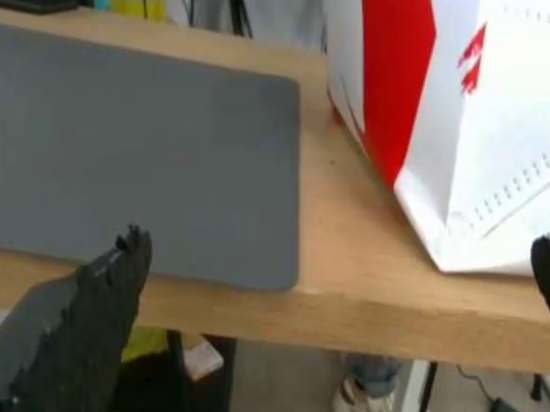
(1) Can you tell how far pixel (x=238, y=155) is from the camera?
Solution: Its depth is about 0.305 meters.
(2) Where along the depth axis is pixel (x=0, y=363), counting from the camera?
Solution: Close to 0.078 meters.
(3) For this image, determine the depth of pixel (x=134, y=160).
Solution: Close to 0.277 meters.
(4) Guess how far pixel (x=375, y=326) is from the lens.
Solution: It's 0.188 meters away.
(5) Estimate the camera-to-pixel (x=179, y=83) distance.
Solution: About 0.440 meters from the camera.
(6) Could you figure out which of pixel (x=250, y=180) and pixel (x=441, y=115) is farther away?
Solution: Pixel (x=250, y=180) sits farther back.
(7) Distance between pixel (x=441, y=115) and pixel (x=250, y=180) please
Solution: ~0.113 meters
